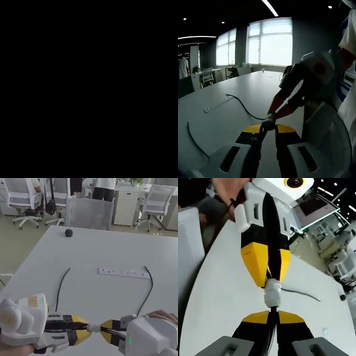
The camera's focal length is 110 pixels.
(1) I'm wondering how far the surface at (x=303, y=241) is from the gland at (x=273, y=292). A rough figure will do.
Solution: 329 cm
(2) Is the surface at (x=210, y=335) less than 11 cm out from the lens?
Solution: no
(3) How much more depth does the surface at (x=281, y=198) have than the gland at (x=273, y=292)? A rough figure will do.
Solution: 3 cm
